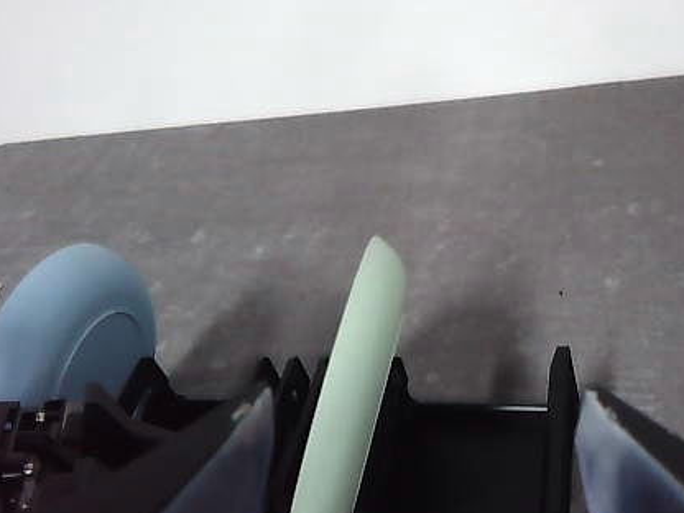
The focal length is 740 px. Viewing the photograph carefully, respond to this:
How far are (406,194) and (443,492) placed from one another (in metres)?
0.33

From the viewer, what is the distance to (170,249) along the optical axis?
0.78 m

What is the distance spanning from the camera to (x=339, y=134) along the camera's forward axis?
0.84 m

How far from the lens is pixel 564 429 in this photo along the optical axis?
0.41 meters

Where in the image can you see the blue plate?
(51,319)

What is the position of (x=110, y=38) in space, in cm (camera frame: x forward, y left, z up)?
(89.6, 26.3, 25.1)

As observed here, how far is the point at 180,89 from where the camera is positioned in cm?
92.3

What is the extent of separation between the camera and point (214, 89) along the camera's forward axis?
0.91m

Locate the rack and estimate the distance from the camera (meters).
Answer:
(480,476), 0.094 meters

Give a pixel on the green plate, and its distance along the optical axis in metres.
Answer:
(341,395), 0.346 metres

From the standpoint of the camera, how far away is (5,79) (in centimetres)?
97.8

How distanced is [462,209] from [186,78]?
0.41 m

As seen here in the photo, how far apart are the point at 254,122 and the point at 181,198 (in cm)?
14.4

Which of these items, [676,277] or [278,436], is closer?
[278,436]

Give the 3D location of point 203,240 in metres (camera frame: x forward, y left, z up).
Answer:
(0.775, 0.140, 0.016)

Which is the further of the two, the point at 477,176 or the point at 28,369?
the point at 477,176

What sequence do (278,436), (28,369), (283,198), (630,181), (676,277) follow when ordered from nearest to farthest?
1. (28,369)
2. (278,436)
3. (676,277)
4. (630,181)
5. (283,198)

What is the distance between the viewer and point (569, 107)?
752 mm

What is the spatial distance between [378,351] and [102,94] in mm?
713

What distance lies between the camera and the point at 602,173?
26.08 inches
